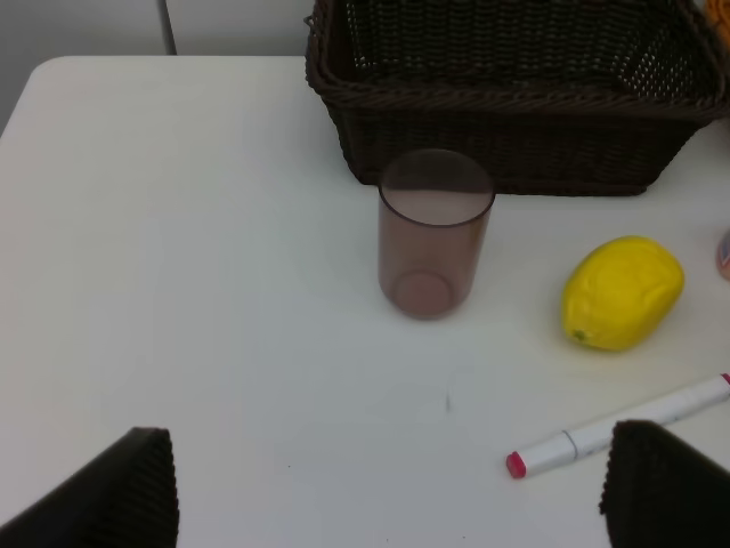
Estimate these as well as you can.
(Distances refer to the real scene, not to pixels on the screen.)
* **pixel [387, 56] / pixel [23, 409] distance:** 40.7 centimeters
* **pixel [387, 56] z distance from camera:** 61.7 centimeters
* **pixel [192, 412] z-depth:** 40.8 centimeters
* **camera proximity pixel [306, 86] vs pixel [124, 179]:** Pixel [124, 179]
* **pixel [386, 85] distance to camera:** 61.7 centimeters
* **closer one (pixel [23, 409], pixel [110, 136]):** Pixel [23, 409]
